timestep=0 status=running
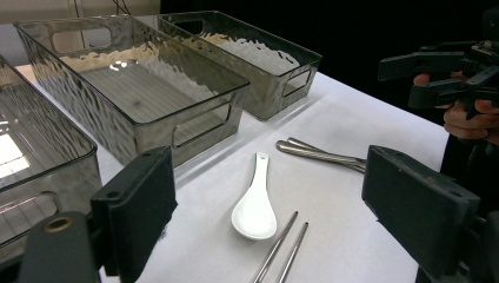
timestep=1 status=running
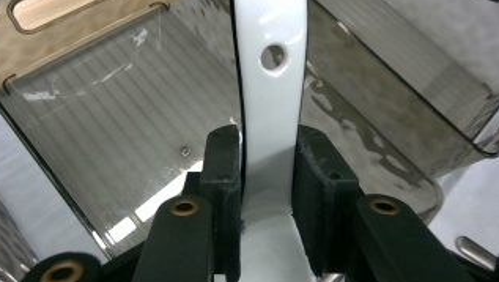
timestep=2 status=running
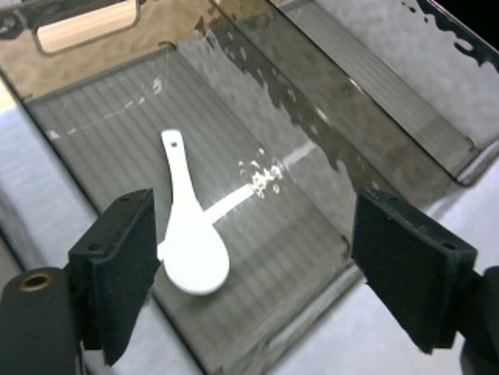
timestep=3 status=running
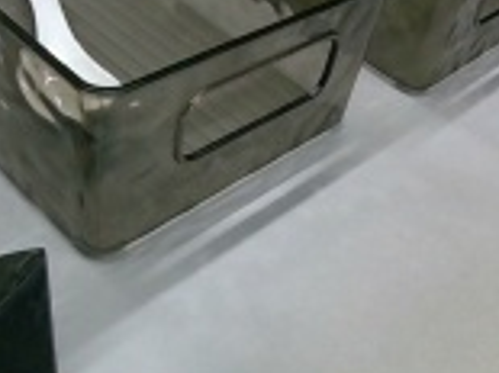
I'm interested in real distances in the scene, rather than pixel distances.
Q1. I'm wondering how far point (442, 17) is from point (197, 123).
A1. 13 centimeters

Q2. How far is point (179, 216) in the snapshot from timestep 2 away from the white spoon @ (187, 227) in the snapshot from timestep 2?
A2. 1 centimeter

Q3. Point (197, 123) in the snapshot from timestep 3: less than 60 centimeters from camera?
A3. yes

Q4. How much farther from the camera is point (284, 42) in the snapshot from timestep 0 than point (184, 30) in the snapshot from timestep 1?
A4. 18 centimeters

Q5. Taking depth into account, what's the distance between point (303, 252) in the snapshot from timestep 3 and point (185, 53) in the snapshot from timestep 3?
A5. 13 centimeters

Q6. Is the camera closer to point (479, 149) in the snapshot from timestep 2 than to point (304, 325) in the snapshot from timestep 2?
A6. no

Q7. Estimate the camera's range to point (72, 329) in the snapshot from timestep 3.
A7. 23 centimeters

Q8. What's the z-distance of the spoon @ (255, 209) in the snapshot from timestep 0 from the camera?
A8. 26 centimeters

